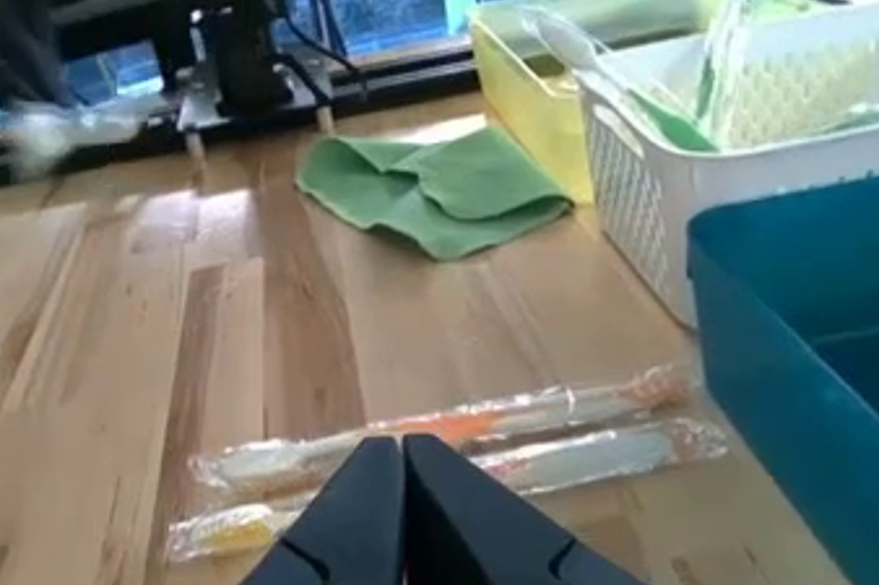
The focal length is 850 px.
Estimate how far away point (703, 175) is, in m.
0.312
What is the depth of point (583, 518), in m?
0.286
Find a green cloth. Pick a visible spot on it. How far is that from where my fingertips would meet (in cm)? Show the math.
Where the fingertips would meet: pixel (413, 462), depth ≈ 10.9 cm
Green cloth: pixel (456, 193), depth ≈ 50.2 cm
Ahead = object depth - fingertip depth = 50.2 - 10.9 = 39.3 cm
Right of the fingertips ≈ 6.3 cm
Down from the fingertips ≈ -9.3 cm
Straight-line distance = √(ahead² + right² + down²) = √(39.3² + 6.3² + (-9.3)²) = 40.9 cm
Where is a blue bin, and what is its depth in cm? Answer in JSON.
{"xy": [843, 269], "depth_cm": 32.6}
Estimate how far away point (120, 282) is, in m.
0.506
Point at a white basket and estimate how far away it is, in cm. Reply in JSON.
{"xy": [838, 58], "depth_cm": 43.2}
